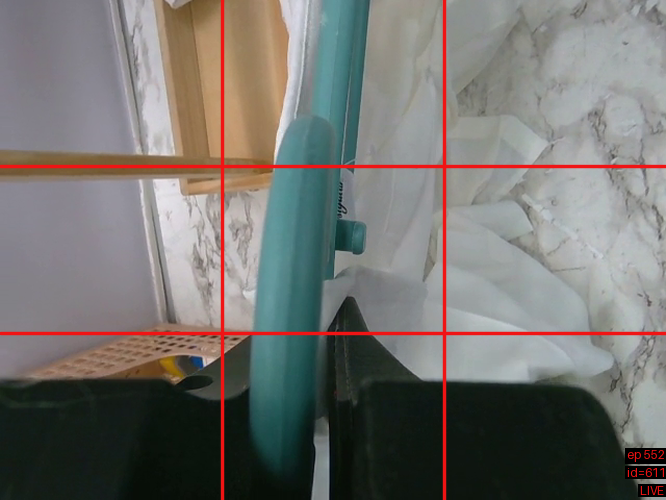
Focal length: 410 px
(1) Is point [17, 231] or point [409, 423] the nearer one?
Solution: point [409, 423]
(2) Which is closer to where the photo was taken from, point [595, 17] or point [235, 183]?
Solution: point [595, 17]
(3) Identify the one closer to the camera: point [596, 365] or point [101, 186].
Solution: point [596, 365]
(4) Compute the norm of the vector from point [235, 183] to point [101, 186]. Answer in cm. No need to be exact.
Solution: 27 cm
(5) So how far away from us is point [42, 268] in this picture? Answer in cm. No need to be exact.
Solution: 54 cm
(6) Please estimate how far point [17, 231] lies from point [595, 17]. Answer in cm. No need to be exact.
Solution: 67 cm
